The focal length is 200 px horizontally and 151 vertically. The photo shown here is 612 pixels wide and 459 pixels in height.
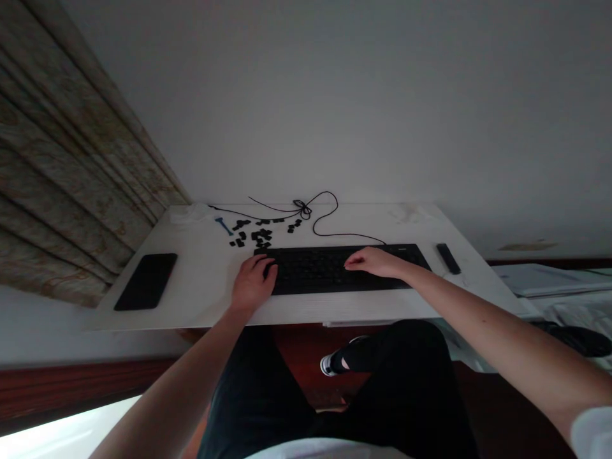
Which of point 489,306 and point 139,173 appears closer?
point 489,306

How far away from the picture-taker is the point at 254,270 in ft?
1.324

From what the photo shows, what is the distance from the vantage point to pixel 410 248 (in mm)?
514

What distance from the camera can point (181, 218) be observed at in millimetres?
568

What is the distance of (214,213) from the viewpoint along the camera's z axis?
0.599 metres

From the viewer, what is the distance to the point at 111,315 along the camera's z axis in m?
0.382

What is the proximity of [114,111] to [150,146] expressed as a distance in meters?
0.088

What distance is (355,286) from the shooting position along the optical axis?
1.421 ft

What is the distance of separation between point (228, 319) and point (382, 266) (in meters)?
0.301

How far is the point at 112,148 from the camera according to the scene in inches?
14.93

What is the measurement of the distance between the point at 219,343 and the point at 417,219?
2.025ft

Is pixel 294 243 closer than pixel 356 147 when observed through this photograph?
Yes

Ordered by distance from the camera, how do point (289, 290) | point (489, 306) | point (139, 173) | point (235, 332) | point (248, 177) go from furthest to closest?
1. point (248, 177)
2. point (139, 173)
3. point (289, 290)
4. point (235, 332)
5. point (489, 306)

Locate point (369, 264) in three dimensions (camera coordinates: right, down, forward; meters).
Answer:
(0.126, 0.093, 0.395)

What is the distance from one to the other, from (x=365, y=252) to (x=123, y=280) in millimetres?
532

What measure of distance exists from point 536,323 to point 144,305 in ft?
2.947

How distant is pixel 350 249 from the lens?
20.18 inches

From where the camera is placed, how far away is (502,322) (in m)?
0.255

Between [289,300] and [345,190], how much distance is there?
445mm

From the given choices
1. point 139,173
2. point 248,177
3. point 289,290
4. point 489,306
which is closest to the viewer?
point 489,306

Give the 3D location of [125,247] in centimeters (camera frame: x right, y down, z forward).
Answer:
(-42.1, 5.5, 45.9)

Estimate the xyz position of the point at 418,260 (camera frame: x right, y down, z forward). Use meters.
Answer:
(0.274, 0.100, 0.487)
